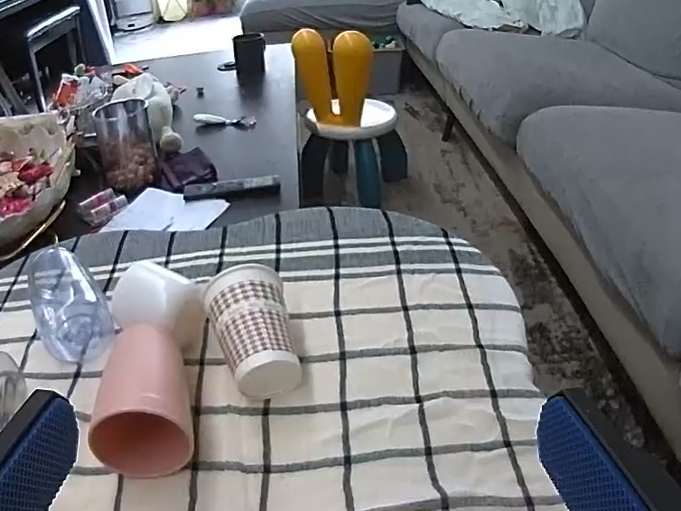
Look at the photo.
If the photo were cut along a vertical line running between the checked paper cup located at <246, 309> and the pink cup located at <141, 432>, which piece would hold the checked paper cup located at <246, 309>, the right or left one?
right

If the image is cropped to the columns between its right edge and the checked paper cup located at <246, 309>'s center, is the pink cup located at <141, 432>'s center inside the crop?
no

